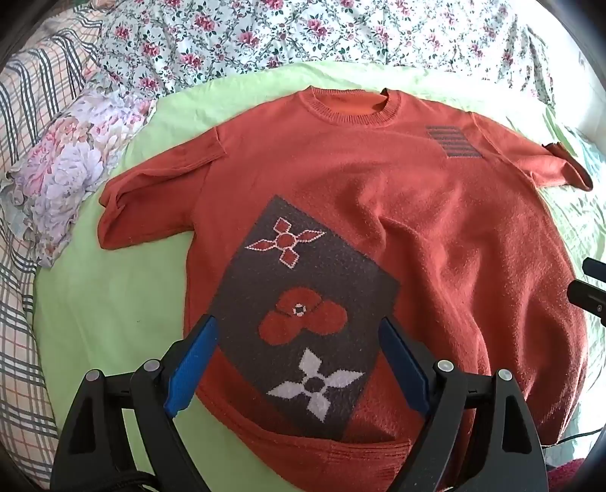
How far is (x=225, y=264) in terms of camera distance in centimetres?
22.6

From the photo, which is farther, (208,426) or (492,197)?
(492,197)

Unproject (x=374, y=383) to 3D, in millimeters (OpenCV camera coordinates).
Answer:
(60, 102, 157)

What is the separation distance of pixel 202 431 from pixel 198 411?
0.78 inches

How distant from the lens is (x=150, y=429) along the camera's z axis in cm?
4.1

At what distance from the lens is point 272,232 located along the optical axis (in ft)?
0.79

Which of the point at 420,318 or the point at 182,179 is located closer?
the point at 420,318

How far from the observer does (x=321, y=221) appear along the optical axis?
242 mm

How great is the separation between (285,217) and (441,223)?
178 millimetres

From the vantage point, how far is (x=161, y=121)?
0.41 meters

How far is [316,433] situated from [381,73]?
613 millimetres

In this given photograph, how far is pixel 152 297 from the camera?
0.729 feet

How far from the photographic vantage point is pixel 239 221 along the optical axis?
251mm

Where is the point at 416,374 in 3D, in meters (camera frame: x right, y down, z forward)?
(0.043, 0.044, 0.069)

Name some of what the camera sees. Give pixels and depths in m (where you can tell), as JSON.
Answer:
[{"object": "light green sheet", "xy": [113, 302], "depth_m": 0.223}, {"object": "plaid blanket", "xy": [22, 265]}, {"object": "orange knit sweater", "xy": [378, 197], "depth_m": 0.252}, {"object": "floral pillow", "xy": [68, 170]}]

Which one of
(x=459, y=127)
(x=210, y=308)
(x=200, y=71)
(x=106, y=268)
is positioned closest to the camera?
(x=210, y=308)

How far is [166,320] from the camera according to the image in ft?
0.68

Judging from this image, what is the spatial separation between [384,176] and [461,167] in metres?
0.14
